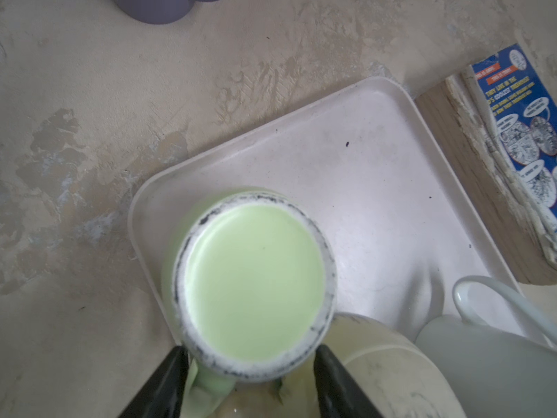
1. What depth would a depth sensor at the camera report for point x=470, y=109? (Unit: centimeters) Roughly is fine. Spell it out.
twenty-three centimetres
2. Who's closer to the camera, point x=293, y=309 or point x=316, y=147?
point x=293, y=309
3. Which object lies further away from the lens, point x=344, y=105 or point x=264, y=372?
point x=344, y=105
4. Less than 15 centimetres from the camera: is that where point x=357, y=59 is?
no
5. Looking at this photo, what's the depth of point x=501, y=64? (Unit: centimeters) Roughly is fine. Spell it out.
twenty-six centimetres
